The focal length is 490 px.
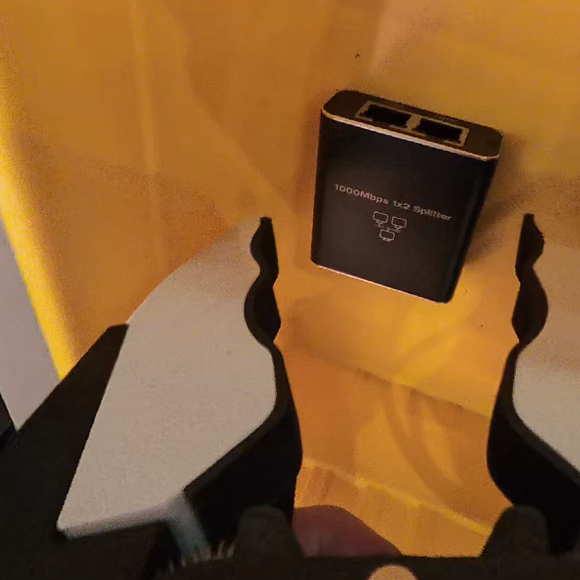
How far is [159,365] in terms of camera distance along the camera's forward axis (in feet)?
0.288

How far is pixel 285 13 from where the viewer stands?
118 mm

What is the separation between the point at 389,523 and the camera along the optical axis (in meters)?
0.197

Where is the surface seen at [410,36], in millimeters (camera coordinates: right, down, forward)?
(35, -72, 130)

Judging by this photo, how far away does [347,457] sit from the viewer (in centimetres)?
21.4

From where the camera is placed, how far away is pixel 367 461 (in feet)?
0.697

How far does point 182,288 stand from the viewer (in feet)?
0.340

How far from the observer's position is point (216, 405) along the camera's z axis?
0.079 m

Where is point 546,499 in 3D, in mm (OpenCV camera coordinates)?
(36, 29, 63)

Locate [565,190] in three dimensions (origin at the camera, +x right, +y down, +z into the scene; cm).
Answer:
(8.7, -3.1, 13.8)

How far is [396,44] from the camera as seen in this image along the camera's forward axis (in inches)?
5.26

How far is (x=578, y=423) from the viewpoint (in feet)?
0.211
